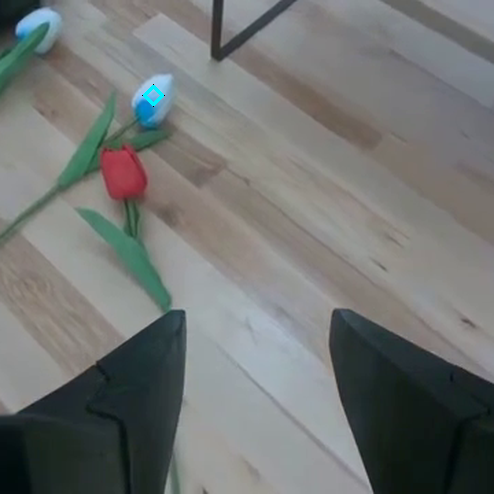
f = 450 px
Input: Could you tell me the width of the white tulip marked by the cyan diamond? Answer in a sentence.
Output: I'd put it at 0.035 metres.
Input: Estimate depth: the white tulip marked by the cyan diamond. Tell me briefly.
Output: Roughly 0.392 metres.
